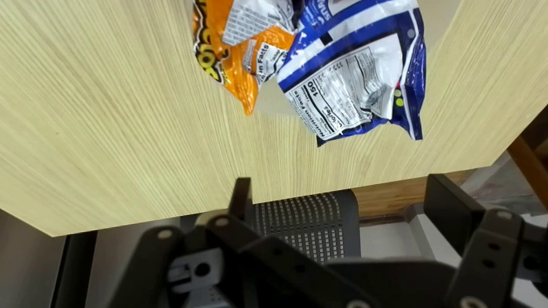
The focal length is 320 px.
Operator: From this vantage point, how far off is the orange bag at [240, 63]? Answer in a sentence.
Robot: I'd estimate 20.7 centimetres.
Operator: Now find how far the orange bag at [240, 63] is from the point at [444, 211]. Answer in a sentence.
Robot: My estimate is 14.3 centimetres.
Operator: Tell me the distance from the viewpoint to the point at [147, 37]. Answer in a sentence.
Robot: That's 32.3 centimetres.
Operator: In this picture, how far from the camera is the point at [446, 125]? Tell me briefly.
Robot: Close to 53.1 centimetres.
